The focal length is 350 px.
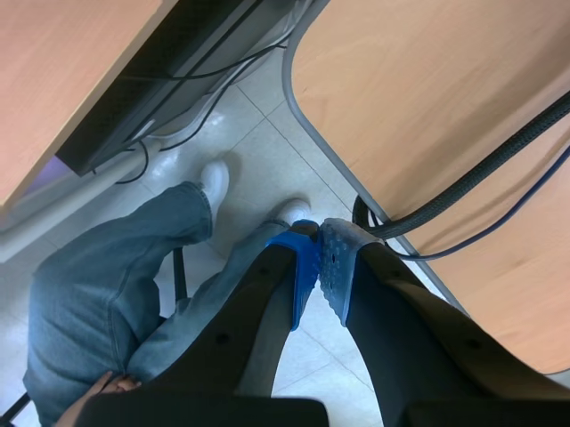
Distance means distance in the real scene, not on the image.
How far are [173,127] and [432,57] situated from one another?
2.728 feet

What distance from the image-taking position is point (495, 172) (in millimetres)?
299

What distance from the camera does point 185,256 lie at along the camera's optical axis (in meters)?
1.179

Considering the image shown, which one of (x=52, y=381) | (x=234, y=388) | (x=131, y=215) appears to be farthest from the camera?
(x=131, y=215)

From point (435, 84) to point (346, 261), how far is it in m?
0.226

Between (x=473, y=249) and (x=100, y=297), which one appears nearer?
(x=473, y=249)

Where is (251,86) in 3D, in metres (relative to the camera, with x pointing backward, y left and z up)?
(-0.936, 0.097, 0.360)

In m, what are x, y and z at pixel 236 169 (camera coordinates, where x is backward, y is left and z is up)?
(-1.034, 0.152, 0.151)

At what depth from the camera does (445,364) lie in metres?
0.064

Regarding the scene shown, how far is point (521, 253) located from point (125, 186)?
1.049 meters

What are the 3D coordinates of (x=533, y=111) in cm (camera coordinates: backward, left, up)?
(-27.6, -19.5, 8.7)

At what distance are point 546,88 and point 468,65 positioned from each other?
65 mm

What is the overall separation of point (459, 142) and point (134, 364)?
723 mm

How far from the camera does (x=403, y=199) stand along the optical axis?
0.315 m

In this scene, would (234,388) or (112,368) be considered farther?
(112,368)

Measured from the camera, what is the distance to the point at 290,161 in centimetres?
101.6

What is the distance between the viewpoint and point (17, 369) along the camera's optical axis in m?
1.489

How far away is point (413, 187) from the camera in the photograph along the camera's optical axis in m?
0.309

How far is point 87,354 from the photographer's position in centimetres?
68.9

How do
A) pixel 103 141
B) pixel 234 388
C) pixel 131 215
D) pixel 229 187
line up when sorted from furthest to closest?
pixel 229 187 > pixel 131 215 > pixel 103 141 > pixel 234 388

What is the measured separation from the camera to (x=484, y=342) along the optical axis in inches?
2.59

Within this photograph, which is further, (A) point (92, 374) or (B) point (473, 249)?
(A) point (92, 374)

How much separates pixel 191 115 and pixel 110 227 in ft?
1.238
